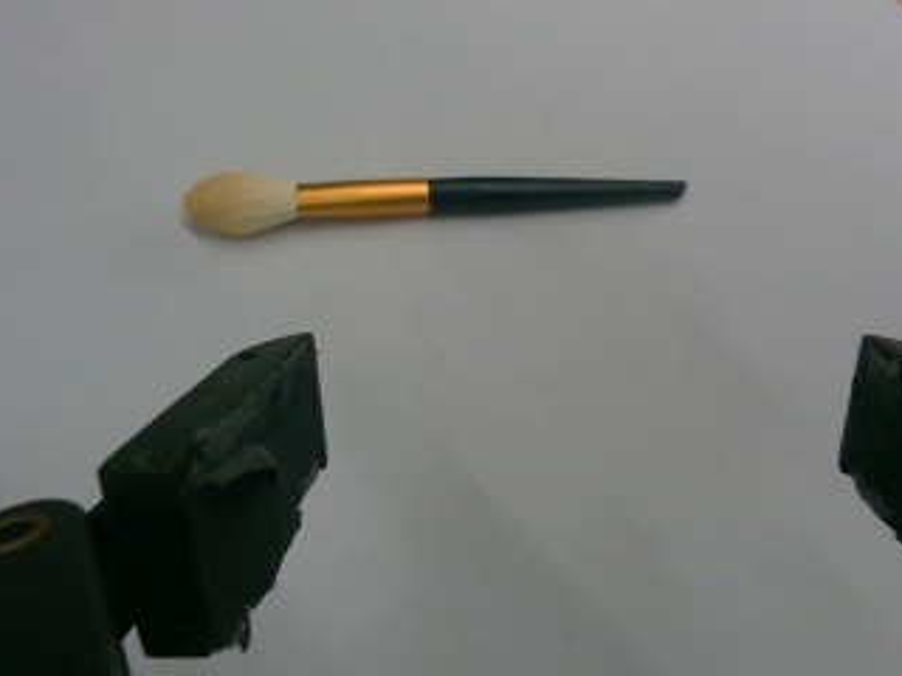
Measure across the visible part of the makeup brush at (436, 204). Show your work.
Physical size ≈ 16.1 cm
Opposite edges: (184, 204), (632, 204)
Apparent size = 632 - 184 = 448 px
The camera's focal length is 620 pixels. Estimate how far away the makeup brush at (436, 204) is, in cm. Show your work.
Depth = focal length * physical size / apparent size = 620 * 16.1 / 448 = 22.3 cm
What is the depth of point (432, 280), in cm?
21.3
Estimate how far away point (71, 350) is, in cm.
18.4
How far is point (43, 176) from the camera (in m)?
0.215
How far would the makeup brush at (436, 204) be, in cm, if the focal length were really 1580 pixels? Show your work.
Depth = focal length * physical size / apparent size = 1580 * 16.1 / 448 = 56.8 cm
